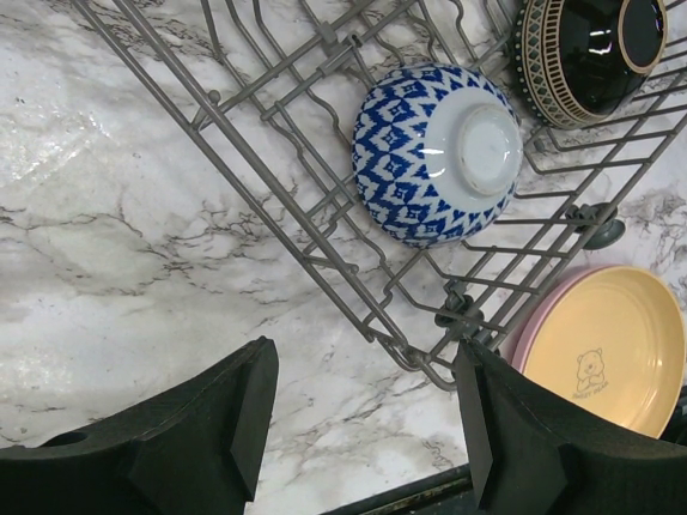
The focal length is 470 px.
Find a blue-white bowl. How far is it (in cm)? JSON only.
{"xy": [437, 137], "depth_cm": 25.2}
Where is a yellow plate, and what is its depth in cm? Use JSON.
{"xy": [607, 352], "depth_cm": 42.9}
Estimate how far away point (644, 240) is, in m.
0.455
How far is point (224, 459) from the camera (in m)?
0.103
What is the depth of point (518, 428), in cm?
8.4
